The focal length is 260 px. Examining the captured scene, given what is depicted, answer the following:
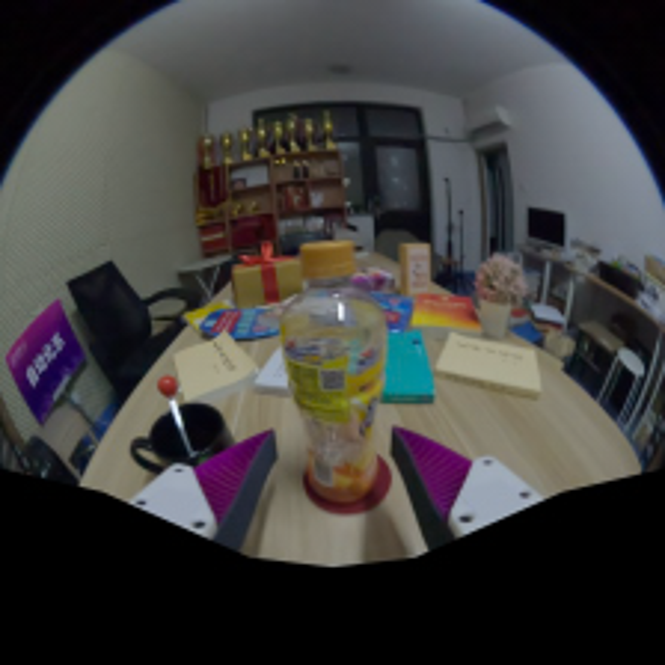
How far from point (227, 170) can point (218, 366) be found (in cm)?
305.0

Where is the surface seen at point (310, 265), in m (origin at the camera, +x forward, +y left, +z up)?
(0.142, 0.013, 0.037)

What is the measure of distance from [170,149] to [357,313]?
301.1 cm

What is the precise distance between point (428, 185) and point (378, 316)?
12.259 ft

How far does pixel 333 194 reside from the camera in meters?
2.804

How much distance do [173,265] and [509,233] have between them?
164.65 inches

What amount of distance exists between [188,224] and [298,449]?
10.009ft

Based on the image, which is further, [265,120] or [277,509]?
[265,120]

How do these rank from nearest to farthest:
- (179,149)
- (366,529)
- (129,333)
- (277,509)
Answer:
(366,529) → (277,509) → (129,333) → (179,149)

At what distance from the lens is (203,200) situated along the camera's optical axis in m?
2.578

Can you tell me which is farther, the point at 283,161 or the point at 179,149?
the point at 283,161

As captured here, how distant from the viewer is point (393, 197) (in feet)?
10.156

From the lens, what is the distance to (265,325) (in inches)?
23.30

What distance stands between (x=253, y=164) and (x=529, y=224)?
3241 mm

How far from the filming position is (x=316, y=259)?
139 mm

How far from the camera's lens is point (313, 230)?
293.6cm

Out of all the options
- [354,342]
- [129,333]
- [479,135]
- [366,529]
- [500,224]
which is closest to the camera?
[354,342]

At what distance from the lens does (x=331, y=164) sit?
8.754 ft

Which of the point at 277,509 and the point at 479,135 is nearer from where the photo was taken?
the point at 277,509

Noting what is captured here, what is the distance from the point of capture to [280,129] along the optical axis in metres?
2.370

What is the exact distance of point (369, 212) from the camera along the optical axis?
10.358 ft

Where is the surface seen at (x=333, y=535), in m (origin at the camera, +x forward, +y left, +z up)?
(0.175, -0.001, -0.180)

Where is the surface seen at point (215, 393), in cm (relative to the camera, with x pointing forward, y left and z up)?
(36.6, 18.2, -9.6)
